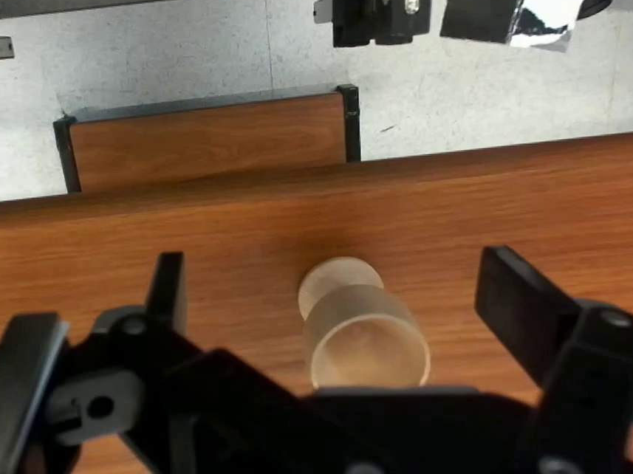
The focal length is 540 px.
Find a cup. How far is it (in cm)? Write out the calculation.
Pixel: (360, 323)
Opposite edges: (302, 333), (413, 316)
Apparent span = √((413 - 302)² + (333 - 316)²) = 112 px
Real span ≈ 4.3 cm
Depth = focal length × real span / apparent span = 540 × 4.3 / 112 = 20.7 cm
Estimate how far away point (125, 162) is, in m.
1.04
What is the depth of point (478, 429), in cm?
8.7
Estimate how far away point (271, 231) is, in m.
0.26
